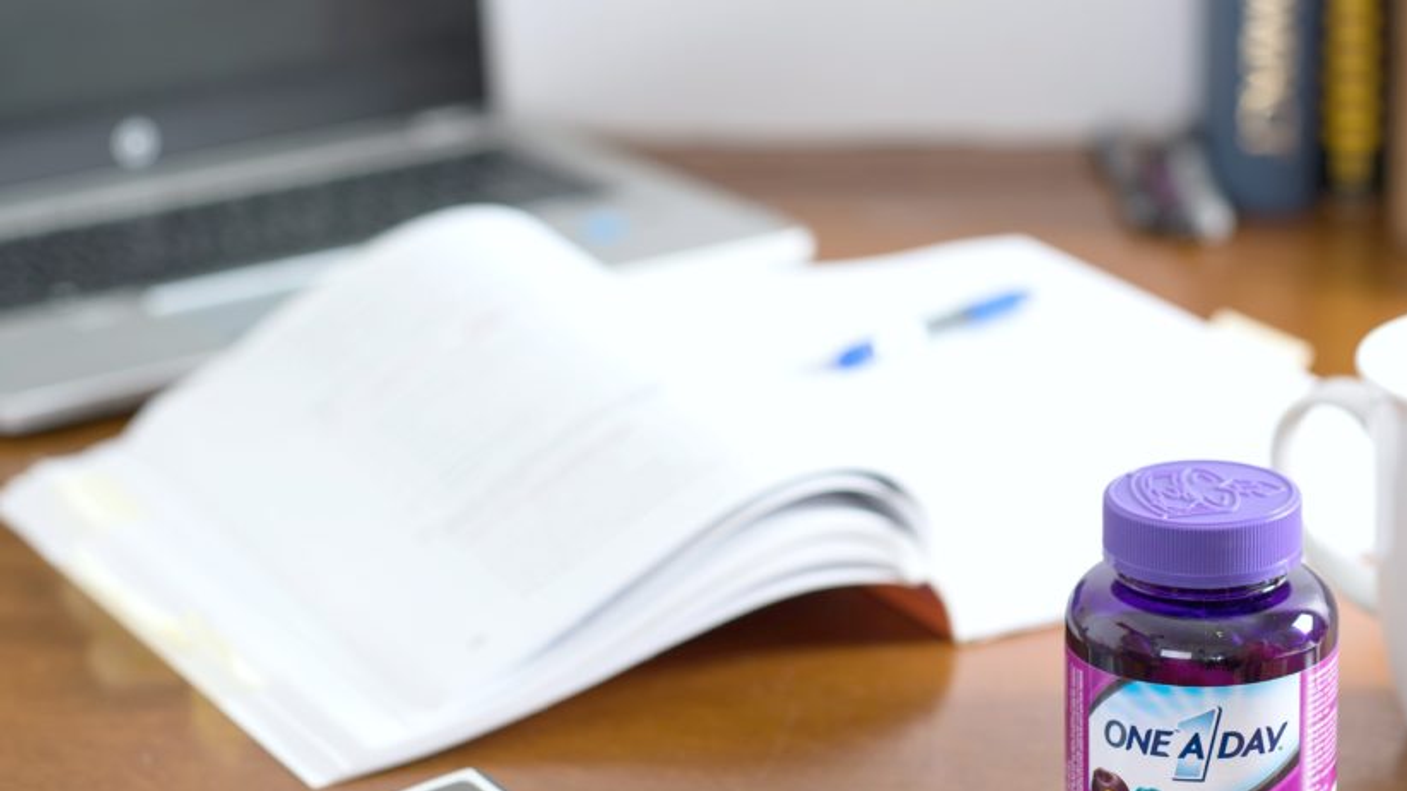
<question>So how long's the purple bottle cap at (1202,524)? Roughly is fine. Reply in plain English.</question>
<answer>The real-world length of the purple bottle cap at (1202,524) comes to approximately 4 cm.</answer>
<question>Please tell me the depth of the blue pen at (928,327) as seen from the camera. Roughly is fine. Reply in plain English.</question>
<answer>In camera coordinates, the blue pen at (928,327) has a depth of 112 cm.</answer>
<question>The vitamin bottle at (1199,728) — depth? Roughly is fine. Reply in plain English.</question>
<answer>The distance between the lens and the vitamin bottle at (1199,728) is 77 cm.</answer>
